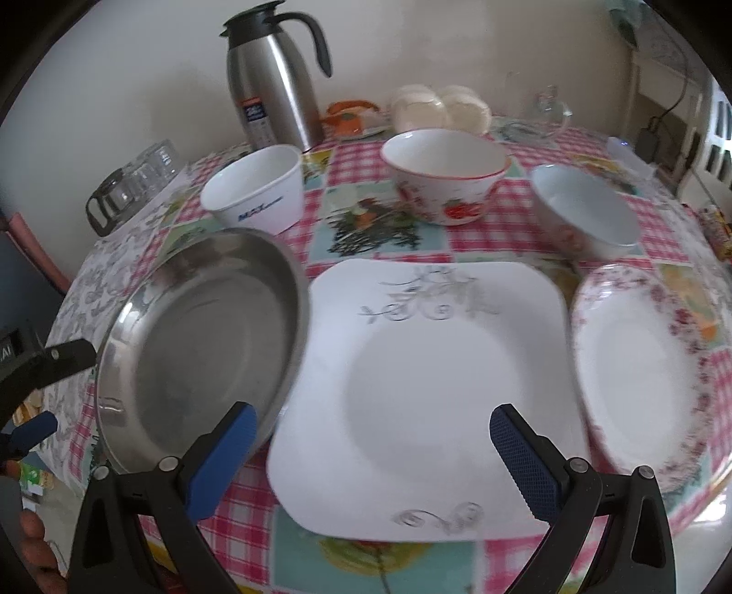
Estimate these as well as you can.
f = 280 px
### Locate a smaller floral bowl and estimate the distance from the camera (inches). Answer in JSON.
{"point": [585, 209], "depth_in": 8}

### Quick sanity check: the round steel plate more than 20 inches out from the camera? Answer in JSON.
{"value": false}

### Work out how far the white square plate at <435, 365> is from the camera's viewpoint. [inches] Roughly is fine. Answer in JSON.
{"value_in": 7}

